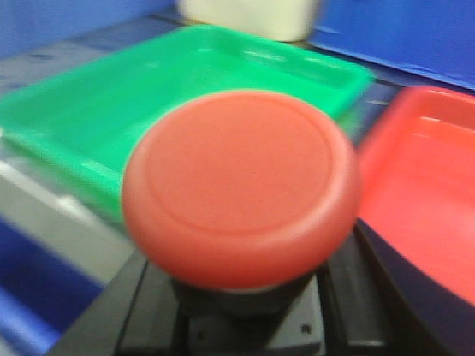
To group a napkin with the green tray seen at column 80, row 121, which side of the photo, left or right, should it be placed on?
Options: left | right
-> left
Which side edge of the frame is the red tray seen at column 445, row 157 farthest from: right or left?
Options: right | left
-> left
